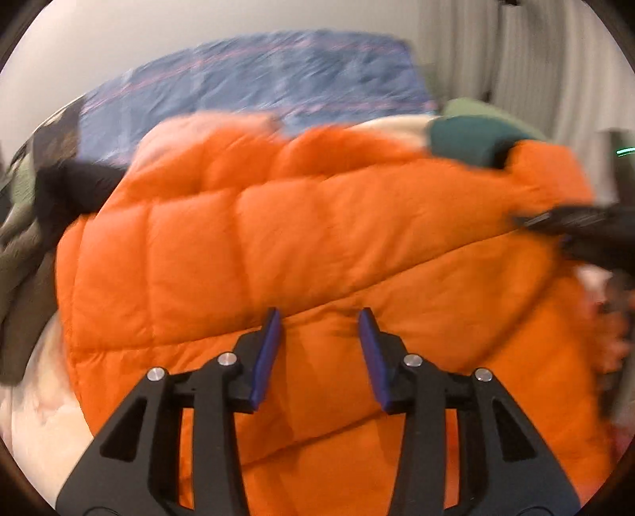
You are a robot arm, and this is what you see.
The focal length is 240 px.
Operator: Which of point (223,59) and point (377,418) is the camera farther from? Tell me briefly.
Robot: Point (223,59).
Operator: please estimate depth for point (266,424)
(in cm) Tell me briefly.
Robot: 8.4 centimeters.
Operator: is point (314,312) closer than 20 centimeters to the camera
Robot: Yep
